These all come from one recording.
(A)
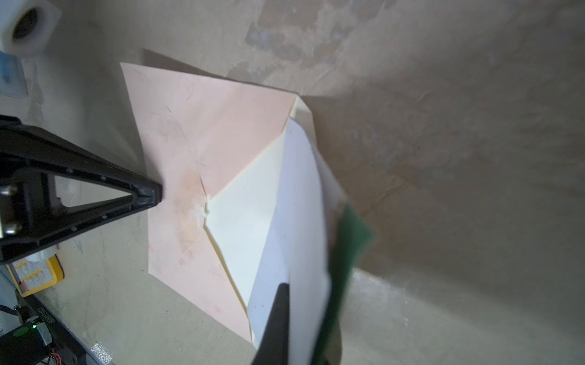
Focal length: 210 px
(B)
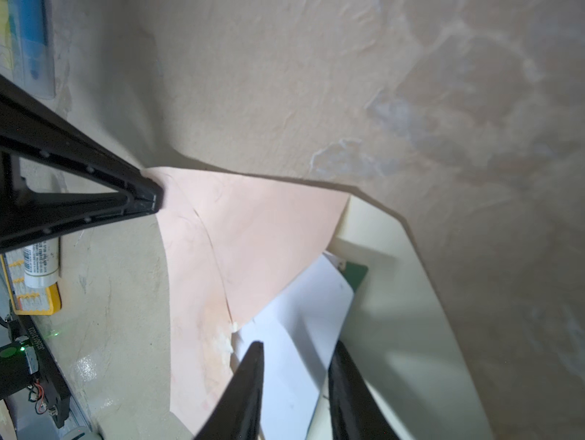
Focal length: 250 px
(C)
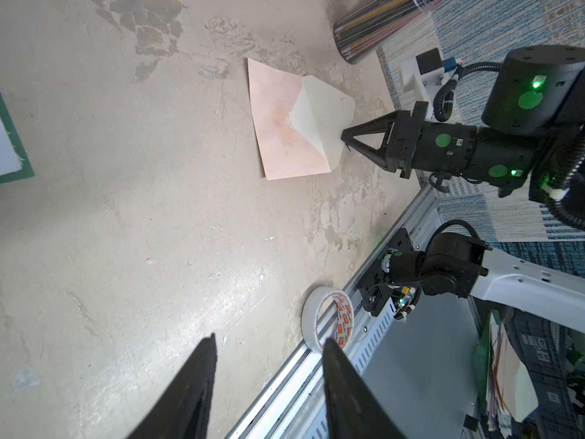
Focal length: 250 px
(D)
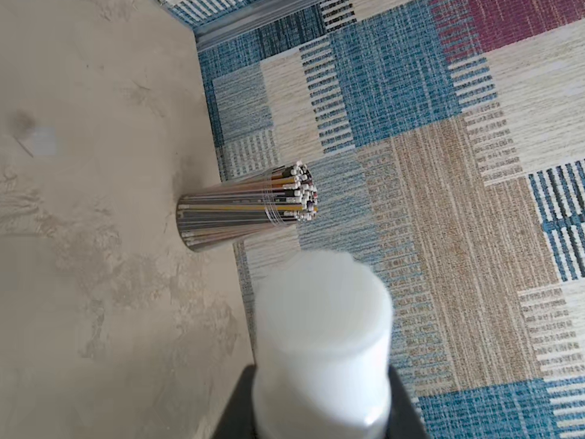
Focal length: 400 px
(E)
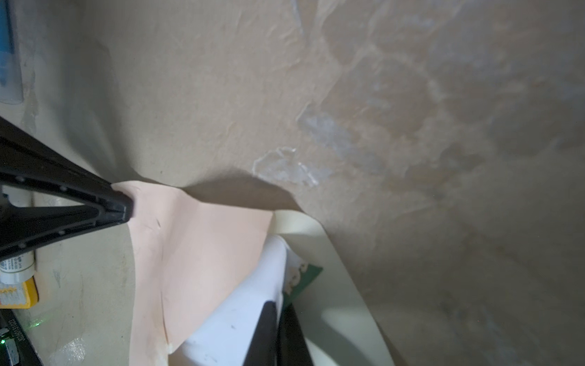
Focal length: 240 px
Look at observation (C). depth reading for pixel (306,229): 38.2 cm
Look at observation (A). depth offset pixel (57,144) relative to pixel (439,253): 3.5 cm
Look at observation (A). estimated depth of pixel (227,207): 13.1 cm
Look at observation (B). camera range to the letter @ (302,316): 9.8 cm
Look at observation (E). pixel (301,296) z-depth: 9.0 cm
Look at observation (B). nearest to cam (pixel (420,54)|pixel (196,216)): pixel (420,54)
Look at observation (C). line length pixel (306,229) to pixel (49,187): 30.1 cm
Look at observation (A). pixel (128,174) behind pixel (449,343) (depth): 4.4 cm
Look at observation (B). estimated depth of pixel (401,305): 8.4 cm
